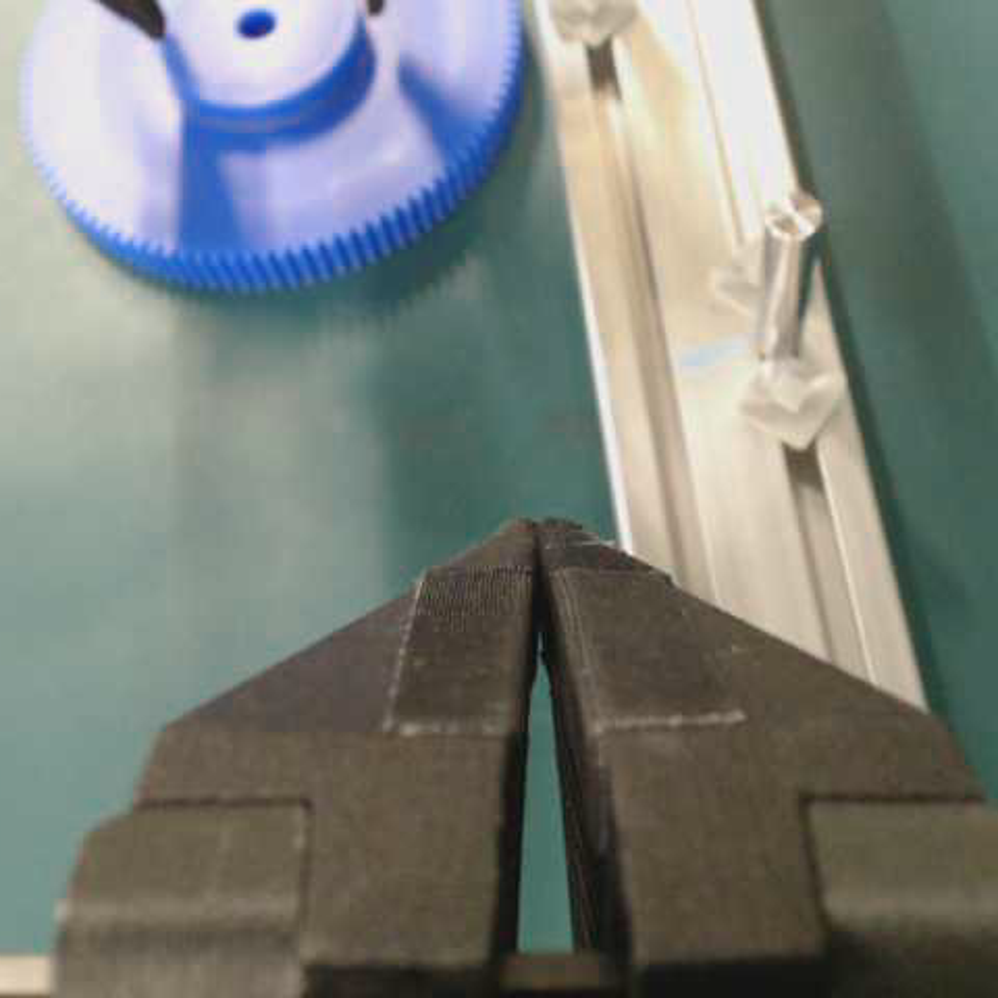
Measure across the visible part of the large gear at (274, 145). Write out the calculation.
Physical size ≈ 14.1 cm
Edges: (30, 145), (502, 145)
Size in pixels = 502 - 30 = 472 px
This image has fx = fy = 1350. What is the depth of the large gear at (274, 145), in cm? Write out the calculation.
Depth = focal length · physical size / size in pixels = 1350 · 14.1 / 472 = 40.3 cm
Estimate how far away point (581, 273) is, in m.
0.351
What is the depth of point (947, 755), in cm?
8.8
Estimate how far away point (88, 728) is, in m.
0.336
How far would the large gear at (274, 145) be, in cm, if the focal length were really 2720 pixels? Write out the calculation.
Depth = focal length · physical size / size in pixels = 2720 · 14.1 / 472 = 81.3 cm
